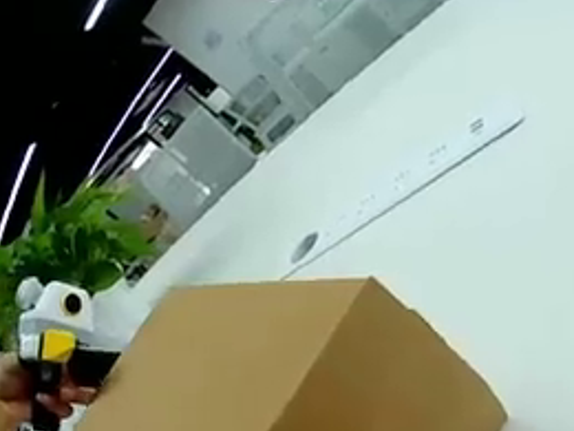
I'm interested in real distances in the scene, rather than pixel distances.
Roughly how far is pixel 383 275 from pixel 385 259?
2.1 cm

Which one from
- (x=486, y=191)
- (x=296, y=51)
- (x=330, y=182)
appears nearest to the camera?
(x=486, y=191)

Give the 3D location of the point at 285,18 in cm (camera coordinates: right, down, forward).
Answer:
(0.6, -47.7, 105.5)

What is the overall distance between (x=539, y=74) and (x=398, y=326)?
1.118ft

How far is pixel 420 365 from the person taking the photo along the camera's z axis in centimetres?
15.9

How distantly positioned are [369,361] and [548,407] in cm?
9.6

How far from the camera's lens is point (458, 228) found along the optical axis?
0.326 m

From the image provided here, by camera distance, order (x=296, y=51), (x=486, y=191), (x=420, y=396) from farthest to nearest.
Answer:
(x=296, y=51) > (x=486, y=191) > (x=420, y=396)

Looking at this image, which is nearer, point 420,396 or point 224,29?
point 420,396

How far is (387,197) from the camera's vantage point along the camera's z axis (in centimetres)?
45.8

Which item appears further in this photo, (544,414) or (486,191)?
(486,191)

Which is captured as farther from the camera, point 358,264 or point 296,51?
point 296,51

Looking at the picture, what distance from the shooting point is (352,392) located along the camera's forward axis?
0.466ft

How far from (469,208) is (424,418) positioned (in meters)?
0.211

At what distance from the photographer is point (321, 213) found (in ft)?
1.920

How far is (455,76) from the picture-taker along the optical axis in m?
0.543

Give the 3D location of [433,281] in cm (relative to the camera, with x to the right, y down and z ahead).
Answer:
(10.1, 4.3, 30.6)

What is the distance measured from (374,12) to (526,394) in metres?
0.946

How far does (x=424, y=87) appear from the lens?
60.4 cm

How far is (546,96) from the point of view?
1.122 feet

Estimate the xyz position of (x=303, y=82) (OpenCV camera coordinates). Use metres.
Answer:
(0.044, -0.321, 1.094)

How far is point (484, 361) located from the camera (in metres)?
0.220

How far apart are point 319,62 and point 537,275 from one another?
3.017 ft
